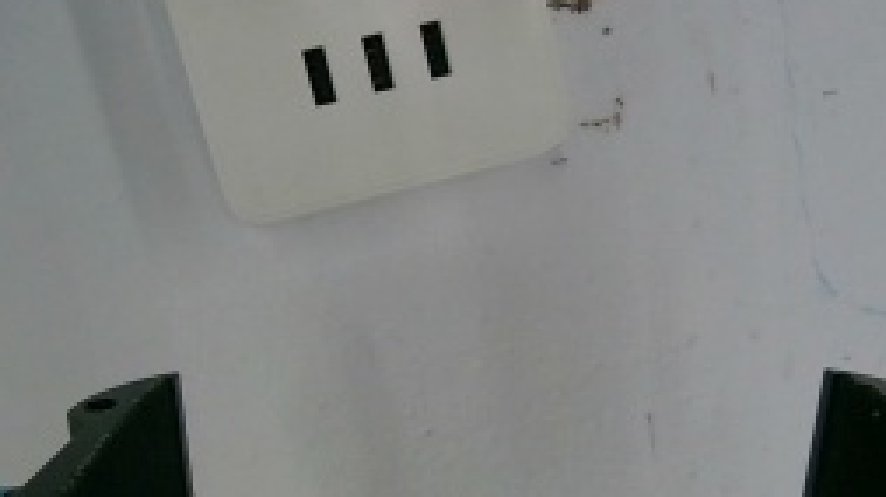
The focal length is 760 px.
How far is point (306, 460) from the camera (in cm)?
21.7
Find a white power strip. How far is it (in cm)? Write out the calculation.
Pixel: (372, 64)
Opposite edges: (194, 89), (543, 11)
Size in pixels = √((543 − 194)² + (89 − 11)²) = 358 px
True size ≈ 8.2 cm
Depth = focal length × true size ÷ size in pixels = 760 × 8.2 ÷ 358 = 17.4 cm
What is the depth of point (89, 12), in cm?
18.7
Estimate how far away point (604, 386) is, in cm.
22.9
